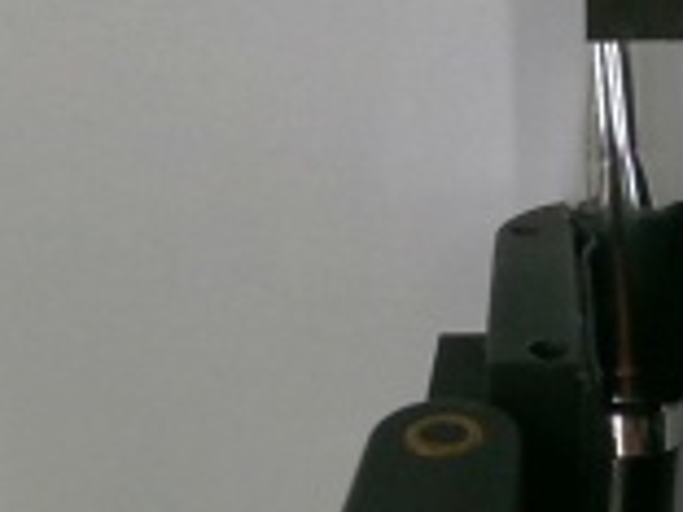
what is distance between the point at (628, 391) and the small brush located at (632, 80)
Use m. A rough figure will do.
around 0.03 m
From the point at (45, 361), how far is the point at (221, 98)? Use m. A rough figure will do.
around 0.05 m
Distance to the point at (45, 356) exceeds distance to the small brush located at (632, 80) by how much? Use m. A rough figure will do.
around 0.06 m
From the camera's point of view, is the point at (221, 98) more than 0.2 m away?
no
distance camera the point at (264, 326)
Use m. A rough figure will do.
around 0.13 m
Find the distance between the point at (199, 63) and the camera. Use m. A rough figure will do.
around 0.13 m
